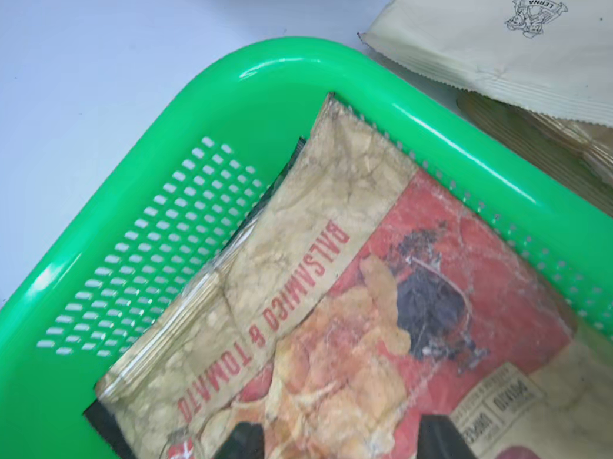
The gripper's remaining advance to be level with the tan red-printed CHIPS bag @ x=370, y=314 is 8.3 cm.
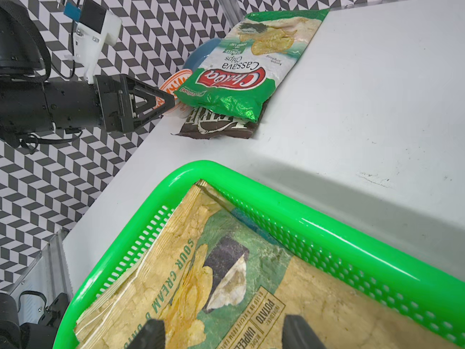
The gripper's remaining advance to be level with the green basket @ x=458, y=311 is 1.8 cm.
